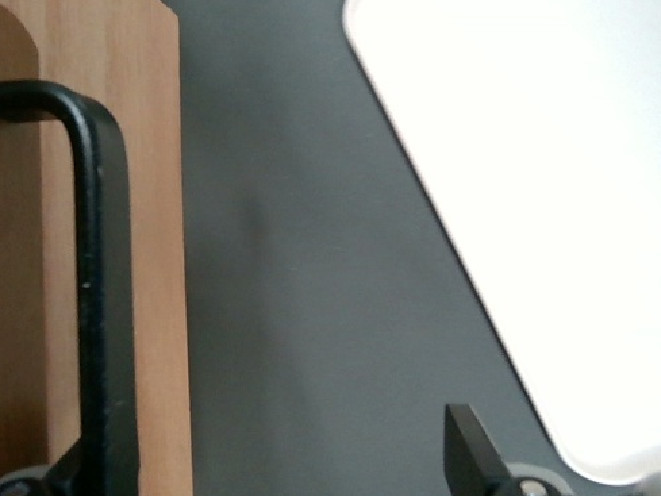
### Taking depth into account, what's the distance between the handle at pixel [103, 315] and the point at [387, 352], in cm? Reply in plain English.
The vector from the handle at pixel [103, 315] to the point at [387, 352] has a length of 28.2 cm.

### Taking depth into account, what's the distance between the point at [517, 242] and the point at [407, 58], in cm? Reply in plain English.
The vector from the point at [517, 242] to the point at [407, 58] has a length of 14.7 cm.

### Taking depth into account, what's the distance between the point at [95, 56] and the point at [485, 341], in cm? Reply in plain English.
The vector from the point at [95, 56] to the point at [485, 341] has a length of 29.3 cm.

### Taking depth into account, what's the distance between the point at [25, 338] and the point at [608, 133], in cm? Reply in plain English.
The vector from the point at [25, 338] to the point at [608, 133] has a length of 34.6 cm.

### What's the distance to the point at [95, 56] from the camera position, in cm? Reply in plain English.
The depth of the point at [95, 56] is 18.1 cm.

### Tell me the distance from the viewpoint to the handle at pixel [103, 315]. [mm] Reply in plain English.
From where the picture was taken, the handle at pixel [103, 315] is about 114 mm away.

